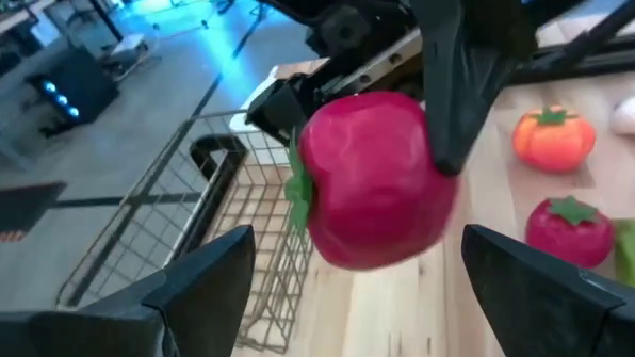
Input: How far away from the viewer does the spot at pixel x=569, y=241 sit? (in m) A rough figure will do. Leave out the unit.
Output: 0.3
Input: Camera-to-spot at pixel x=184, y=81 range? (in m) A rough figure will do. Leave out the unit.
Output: 3.2
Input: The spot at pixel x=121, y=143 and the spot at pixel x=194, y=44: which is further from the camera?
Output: spot at pixel x=194, y=44
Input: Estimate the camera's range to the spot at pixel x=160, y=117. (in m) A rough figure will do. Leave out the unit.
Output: 2.8
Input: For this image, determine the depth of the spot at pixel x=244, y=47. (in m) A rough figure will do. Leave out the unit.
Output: 3.3
